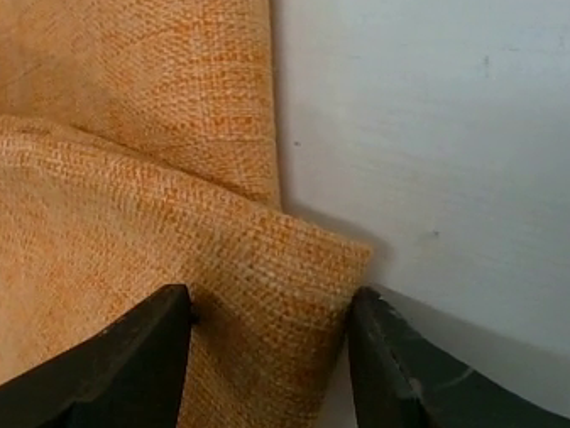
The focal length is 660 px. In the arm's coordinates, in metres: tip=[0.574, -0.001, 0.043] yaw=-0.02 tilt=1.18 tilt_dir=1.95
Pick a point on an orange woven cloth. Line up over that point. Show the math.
Orange woven cloth: pixel (83, 148)
Where the gripper would land: (277, 296)
Gap right in the picture ≈ -0.047 m
Gap up in the picture ≈ 0.038 m
Picture right, in the arm's axes = (cos(yaw), sin(yaw)) = (cos(-0.02), sin(-0.02)) = (1.000, -0.020)
Picture up, in the arm's axes = (-sin(yaw), cos(yaw)) = (0.020, 1.000)
Move = gap right * picture right + gap up * picture up = -0.047 * (1.000, -0.020) + 0.038 * (0.020, 1.000) = (-0.046, 0.039) m
Target = tip + move = (0.574, -0.001) + (-0.046, 0.039) = (0.528, 0.038) m
Distance to move = sqrt((-0.046)^2 + 0.039^2) = 0.060 m
Already lined up (within 0.02 m)? 0.060 >= 0.02, so no
